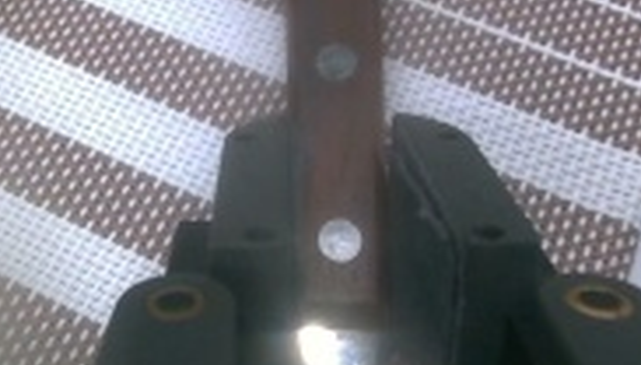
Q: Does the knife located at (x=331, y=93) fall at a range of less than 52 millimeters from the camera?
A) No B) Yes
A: A
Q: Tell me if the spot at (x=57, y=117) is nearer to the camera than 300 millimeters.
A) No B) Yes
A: B
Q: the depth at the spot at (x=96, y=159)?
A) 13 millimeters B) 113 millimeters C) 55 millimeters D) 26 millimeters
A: B
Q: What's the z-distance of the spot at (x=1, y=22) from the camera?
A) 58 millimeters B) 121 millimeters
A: B
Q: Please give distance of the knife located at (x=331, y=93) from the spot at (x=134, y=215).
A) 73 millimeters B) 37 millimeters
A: B
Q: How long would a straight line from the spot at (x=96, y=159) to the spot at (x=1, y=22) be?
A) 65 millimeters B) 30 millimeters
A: B
